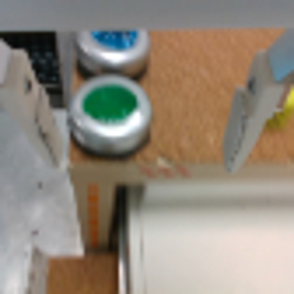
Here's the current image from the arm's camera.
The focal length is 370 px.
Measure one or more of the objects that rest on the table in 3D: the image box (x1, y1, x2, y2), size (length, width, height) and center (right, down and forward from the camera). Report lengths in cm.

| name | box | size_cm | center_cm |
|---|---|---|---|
| silver tin with green top | [70, 74, 150, 154] | [7.4, 6.2, 3.9] | [-2.6, -2.6, 31.2] |

